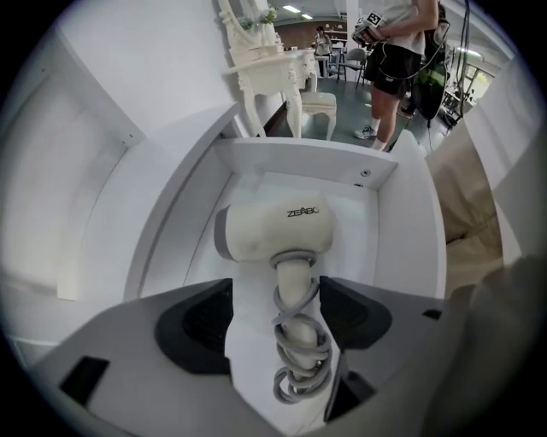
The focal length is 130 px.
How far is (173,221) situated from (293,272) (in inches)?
7.26

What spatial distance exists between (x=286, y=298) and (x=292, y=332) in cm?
3.3

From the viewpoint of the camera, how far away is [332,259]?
16.9 centimetres

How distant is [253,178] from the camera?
25.4 cm

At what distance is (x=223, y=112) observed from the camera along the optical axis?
146 millimetres

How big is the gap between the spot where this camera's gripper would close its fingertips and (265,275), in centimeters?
7.9

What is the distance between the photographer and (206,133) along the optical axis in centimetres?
13.2

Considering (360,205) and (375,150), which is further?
(360,205)

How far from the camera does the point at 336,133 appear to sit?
125.9 centimetres

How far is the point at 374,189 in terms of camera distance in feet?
0.63

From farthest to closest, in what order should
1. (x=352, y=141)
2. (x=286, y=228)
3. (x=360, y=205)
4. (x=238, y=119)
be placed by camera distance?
1. (x=352, y=141)
2. (x=238, y=119)
3. (x=360, y=205)
4. (x=286, y=228)

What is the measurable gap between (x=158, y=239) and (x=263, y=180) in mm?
196

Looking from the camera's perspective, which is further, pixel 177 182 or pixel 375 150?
pixel 375 150

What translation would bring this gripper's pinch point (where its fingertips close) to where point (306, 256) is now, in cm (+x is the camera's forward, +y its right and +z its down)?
(0.2, 2.0, -1.8)

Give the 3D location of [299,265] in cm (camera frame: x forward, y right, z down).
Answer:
(11.2, 2.2, 4.3)

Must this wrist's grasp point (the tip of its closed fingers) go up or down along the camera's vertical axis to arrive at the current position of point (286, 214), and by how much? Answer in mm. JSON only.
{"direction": "up", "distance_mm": 56}

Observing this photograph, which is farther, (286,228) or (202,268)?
(202,268)

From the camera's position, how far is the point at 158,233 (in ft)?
0.47

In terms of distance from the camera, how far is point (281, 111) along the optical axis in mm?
1430

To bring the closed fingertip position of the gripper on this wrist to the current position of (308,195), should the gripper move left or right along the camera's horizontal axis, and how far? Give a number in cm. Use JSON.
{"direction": "right", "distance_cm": 2.3}

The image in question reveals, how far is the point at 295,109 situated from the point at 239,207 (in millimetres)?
968

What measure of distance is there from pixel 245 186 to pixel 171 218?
0.14 metres

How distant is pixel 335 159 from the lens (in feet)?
0.55

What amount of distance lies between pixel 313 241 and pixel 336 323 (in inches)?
2.59

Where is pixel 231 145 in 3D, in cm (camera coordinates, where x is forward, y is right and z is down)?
(19.7, -7.6, -12.3)

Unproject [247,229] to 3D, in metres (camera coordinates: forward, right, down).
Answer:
(0.114, -0.025, 0.011)

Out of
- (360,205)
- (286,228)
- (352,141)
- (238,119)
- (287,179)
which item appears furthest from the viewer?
(352,141)
